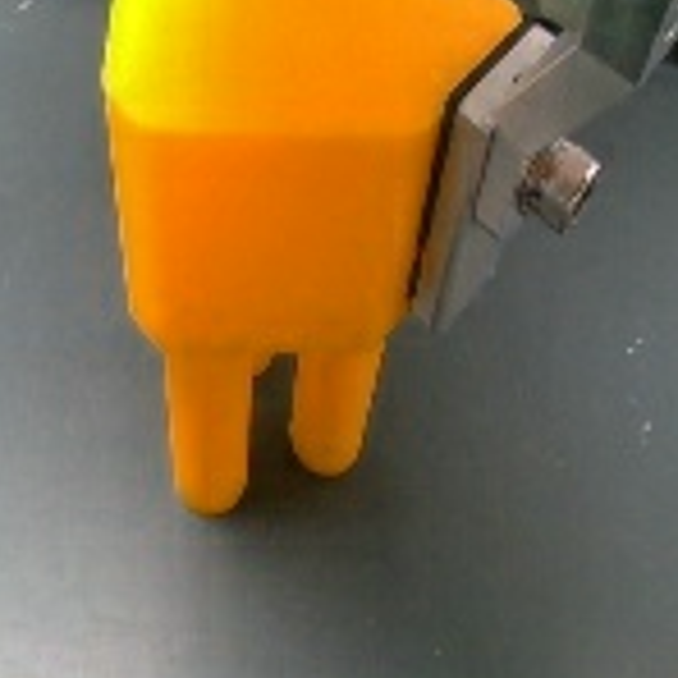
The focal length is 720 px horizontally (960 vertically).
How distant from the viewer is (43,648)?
15.8cm

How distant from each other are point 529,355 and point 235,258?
12.4 centimetres

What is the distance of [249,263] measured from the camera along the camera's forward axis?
11.5cm

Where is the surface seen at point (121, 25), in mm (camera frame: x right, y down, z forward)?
(-34, -37, 108)

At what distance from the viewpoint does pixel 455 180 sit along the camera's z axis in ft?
0.37

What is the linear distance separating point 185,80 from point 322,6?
26 mm

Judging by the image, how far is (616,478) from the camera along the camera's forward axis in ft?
0.66

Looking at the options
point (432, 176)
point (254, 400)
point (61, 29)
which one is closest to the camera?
point (432, 176)

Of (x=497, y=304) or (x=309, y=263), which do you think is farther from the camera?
(x=497, y=304)

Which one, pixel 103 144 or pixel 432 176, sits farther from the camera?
pixel 103 144

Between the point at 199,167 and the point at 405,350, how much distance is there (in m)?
0.12

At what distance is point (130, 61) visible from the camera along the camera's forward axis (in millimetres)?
103

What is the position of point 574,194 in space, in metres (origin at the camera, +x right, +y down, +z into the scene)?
(0.034, -0.016, 0.107)

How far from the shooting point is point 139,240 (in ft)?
0.37

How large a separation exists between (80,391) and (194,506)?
0.138 ft

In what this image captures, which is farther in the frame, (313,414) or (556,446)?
(556,446)

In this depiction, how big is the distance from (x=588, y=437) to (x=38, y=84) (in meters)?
0.20

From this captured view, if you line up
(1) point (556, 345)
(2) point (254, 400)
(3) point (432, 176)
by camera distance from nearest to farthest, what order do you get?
(3) point (432, 176) < (2) point (254, 400) < (1) point (556, 345)

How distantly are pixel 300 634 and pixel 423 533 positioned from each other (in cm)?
3.7

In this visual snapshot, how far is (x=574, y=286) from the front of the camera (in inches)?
9.05

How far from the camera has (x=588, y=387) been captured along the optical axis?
0.21 m

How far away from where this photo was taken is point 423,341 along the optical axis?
213mm

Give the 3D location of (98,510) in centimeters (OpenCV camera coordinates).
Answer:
(-6.0, 3.2, 17.5)
